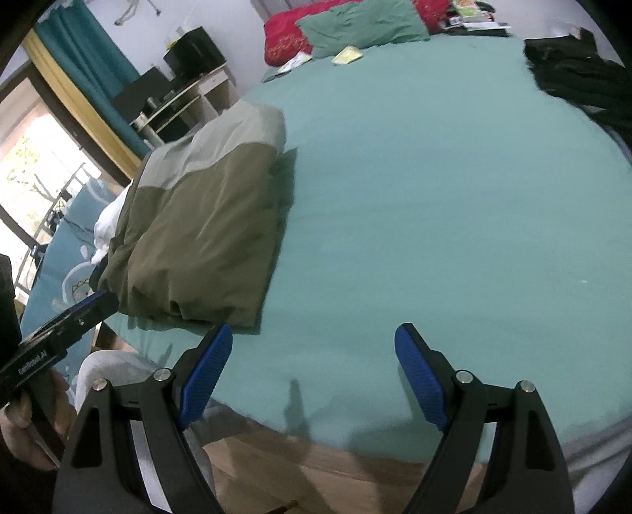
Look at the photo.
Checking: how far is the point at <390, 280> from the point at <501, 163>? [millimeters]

About 155 millimeters, straight-line.

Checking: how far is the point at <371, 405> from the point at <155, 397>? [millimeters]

About 108 millimeters, straight-line.

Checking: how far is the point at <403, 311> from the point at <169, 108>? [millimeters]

About 1969 millimeters, straight-line.

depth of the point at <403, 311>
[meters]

About 0.139 meters.

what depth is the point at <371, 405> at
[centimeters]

That's 11.7 centimeters.

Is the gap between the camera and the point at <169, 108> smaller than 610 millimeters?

no

